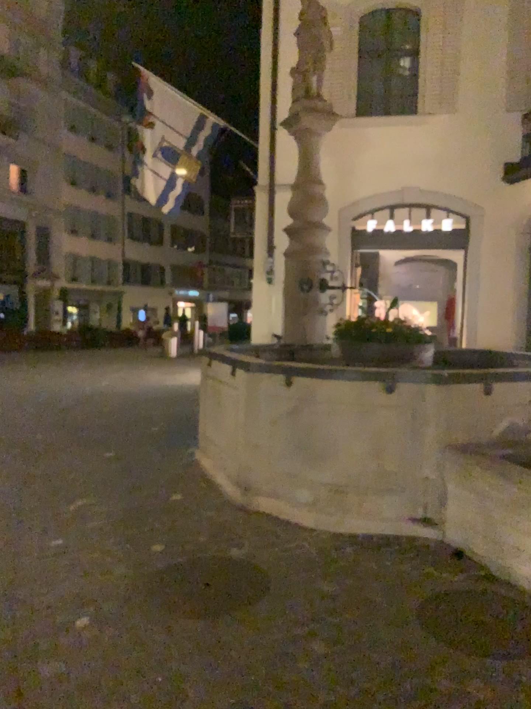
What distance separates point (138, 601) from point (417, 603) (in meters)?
1.46

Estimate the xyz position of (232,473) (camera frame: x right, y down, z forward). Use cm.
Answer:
(-25, 99, 464)

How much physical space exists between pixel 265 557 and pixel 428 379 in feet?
5.13

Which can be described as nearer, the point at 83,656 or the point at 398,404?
the point at 83,656

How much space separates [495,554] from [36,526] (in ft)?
9.88

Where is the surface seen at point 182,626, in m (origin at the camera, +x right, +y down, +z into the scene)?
(-0.40, 1.36, 2.89)

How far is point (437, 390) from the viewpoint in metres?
3.96

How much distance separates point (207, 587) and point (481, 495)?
1.66 m

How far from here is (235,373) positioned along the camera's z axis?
4656mm

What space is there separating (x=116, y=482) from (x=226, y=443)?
3.37 feet

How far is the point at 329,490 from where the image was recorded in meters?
4.13

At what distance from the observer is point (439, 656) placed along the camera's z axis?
2.63 m

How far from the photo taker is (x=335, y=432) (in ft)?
13.5

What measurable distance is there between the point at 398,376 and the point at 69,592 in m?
2.40

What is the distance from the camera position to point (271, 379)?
441cm

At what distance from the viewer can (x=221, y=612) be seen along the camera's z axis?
9.88ft

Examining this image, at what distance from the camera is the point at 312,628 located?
9.37 feet

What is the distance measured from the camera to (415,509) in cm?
400

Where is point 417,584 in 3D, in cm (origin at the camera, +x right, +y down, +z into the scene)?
(84, 130, 327)
